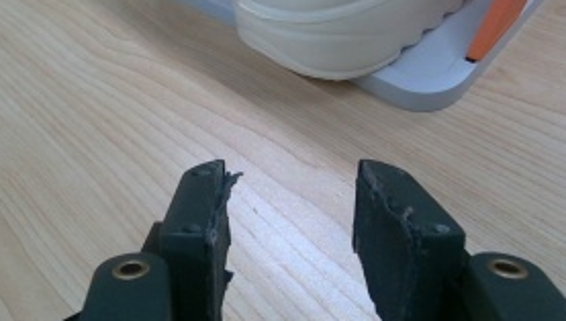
**Given the point at (332, 242) and the point at (546, 39), return the one farther from the camera.**
the point at (546, 39)

**What's the depth to the point at (129, 1)?**
about 30.3 cm

**Of the point at (95, 164) and the point at (366, 29), which has the smaller depth?**
the point at (366, 29)

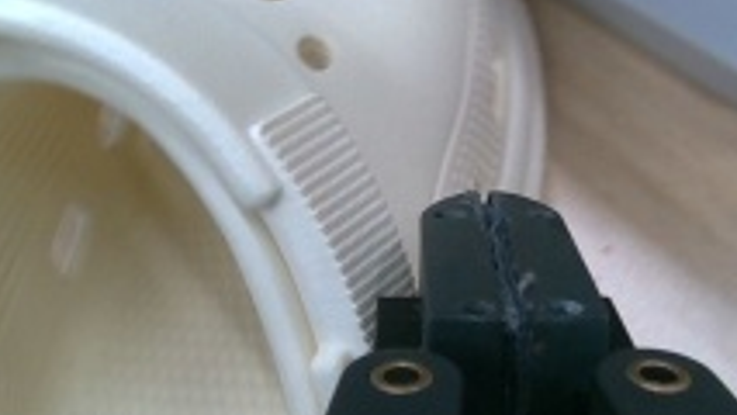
**Given the point at (205, 261) and the point at (420, 81), return the one farther from the camera.**
the point at (205, 261)

**What's the depth to the point at (707, 392)?**
about 6.8 cm

**Of the point at (416, 174) and the point at (344, 202), which has the smaller depth?**
the point at (344, 202)

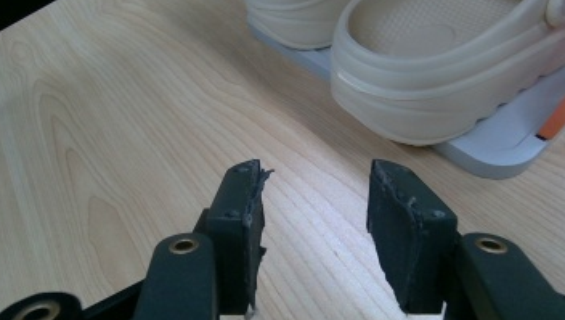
**Given the point at (39, 113) and the point at (482, 63), return the one farther from the camera.**
the point at (39, 113)

**What's the depth to the point at (315, 100)?**
about 24.2 cm

**Of the point at (233, 29) and the point at (117, 242), which has the smaller depth?**
the point at (117, 242)

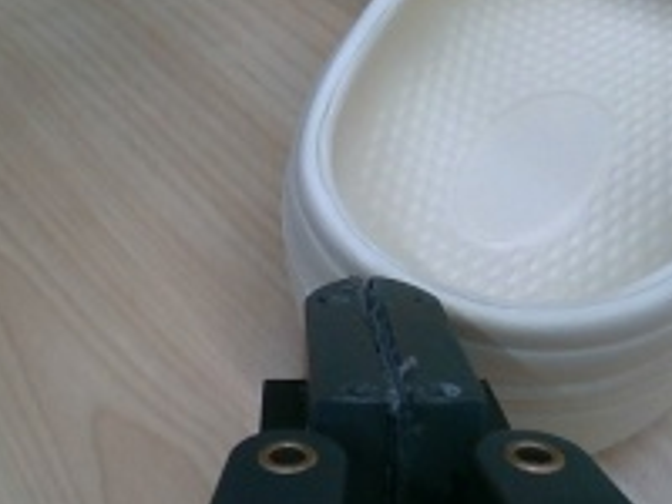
**Given the point at (670, 488) and the point at (58, 240), return the one farther from the camera.**
the point at (58, 240)

**What's the depth to the point at (636, 139)?**
about 16.6 cm

**Of the point at (572, 371) and the point at (263, 210), which has the smaller depth?**
the point at (572, 371)

